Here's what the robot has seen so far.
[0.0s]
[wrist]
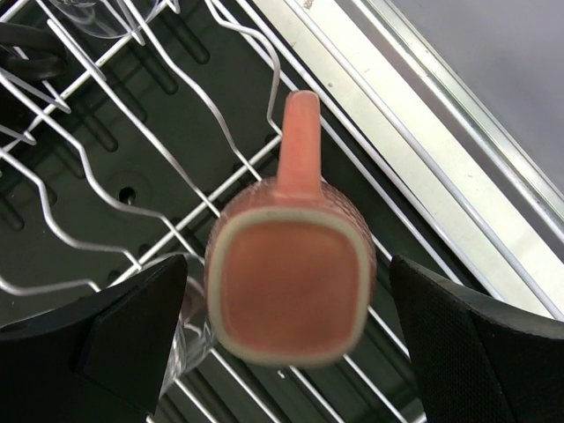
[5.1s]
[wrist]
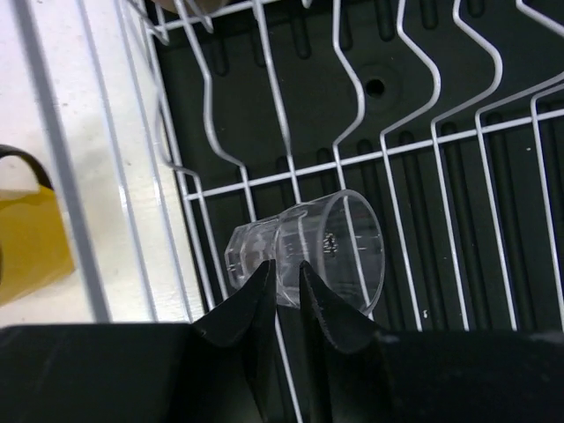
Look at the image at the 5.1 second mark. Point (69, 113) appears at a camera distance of 28.9 centimetres.
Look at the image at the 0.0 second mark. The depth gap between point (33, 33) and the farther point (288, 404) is 5.7 centimetres.
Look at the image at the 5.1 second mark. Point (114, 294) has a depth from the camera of 29.8 centimetres.
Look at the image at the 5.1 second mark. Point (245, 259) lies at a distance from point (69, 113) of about 21.0 centimetres.
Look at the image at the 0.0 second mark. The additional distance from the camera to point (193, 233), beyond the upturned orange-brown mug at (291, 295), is 13.6 centimetres.
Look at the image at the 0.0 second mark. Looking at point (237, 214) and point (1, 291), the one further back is point (1, 291).
